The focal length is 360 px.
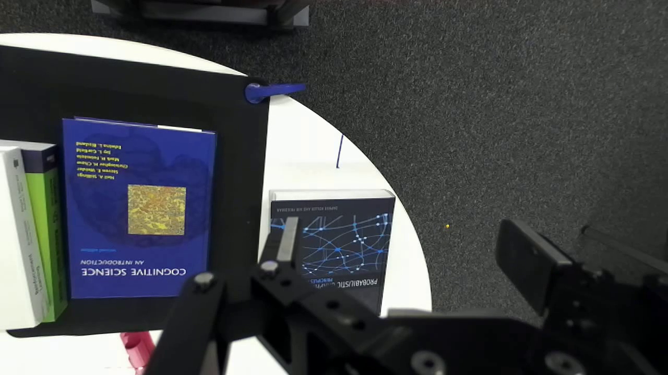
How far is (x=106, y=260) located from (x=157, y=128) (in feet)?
0.681

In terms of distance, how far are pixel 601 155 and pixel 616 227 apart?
18.27 inches

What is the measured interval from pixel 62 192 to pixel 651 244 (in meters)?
2.675

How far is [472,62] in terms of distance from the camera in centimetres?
140.0

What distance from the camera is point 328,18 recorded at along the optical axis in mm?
1216

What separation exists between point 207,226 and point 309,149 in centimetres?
19.7

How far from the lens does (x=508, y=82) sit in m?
1.466

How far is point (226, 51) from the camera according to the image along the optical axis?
3.825ft

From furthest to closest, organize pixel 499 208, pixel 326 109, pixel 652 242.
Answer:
pixel 652 242
pixel 499 208
pixel 326 109

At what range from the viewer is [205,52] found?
45.32 inches

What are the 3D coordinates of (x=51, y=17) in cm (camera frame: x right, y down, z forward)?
(-79.0, -48.5, 102.0)

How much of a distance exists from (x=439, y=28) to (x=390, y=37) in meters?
0.196

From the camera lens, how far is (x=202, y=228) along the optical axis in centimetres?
53.8

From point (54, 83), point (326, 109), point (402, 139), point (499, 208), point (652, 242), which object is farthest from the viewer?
point (652, 242)

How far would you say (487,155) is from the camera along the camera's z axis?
1550mm

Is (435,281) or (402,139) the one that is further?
(435,281)

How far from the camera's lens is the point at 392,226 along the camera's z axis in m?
0.667

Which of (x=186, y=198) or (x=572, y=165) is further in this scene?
(x=572, y=165)

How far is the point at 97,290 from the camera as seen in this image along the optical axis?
20.56 inches

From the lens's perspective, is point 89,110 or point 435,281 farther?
point 435,281

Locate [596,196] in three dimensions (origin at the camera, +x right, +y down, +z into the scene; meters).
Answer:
(1.335, 0.048, 1.785)

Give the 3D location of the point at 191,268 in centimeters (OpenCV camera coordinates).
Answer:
(-21.2, 12.6, 55.4)

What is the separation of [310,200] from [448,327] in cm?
47.8
